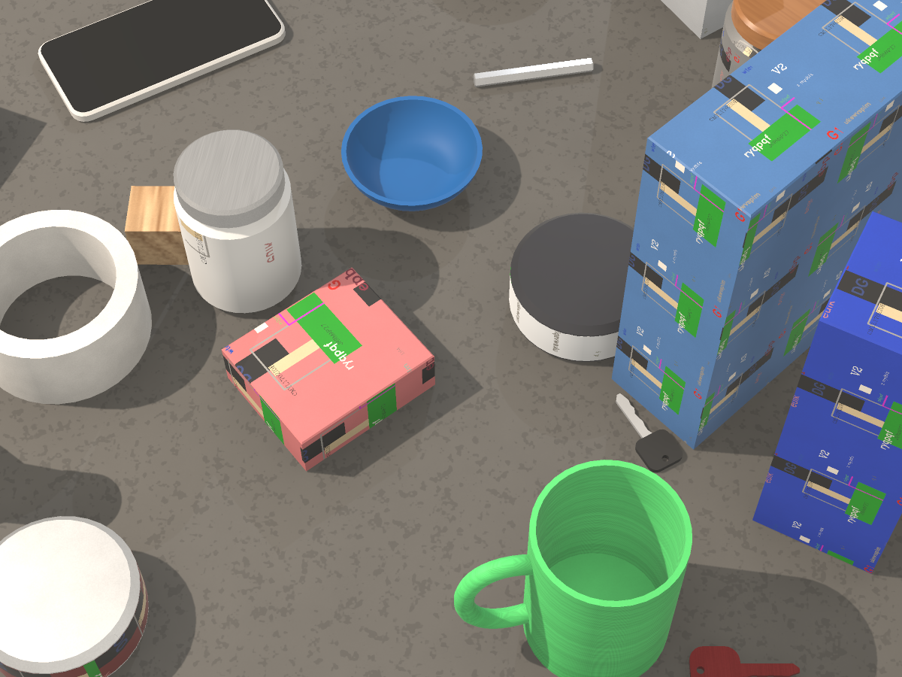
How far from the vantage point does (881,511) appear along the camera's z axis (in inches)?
31.36

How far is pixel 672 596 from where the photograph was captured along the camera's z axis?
75.4 cm

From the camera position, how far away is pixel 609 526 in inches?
32.43

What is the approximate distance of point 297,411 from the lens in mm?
868

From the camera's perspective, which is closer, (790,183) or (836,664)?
(790,183)

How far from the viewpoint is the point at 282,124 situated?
1.017 m

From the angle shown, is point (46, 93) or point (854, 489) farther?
point (46, 93)

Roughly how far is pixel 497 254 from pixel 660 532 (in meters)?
0.232

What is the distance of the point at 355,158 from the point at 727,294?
0.985 feet

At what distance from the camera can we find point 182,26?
1.051 metres

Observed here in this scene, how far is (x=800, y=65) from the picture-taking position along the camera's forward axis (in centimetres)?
76.0

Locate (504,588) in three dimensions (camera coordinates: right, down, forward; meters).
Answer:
(0.028, 0.130, 0.845)

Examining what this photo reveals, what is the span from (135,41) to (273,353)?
0.275 metres

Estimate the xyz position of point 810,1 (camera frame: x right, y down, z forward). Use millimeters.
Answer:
(205, -192, 925)

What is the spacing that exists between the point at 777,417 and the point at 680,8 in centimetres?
30.3

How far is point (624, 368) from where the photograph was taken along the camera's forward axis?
894mm

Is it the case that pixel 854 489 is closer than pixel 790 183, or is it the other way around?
pixel 790 183
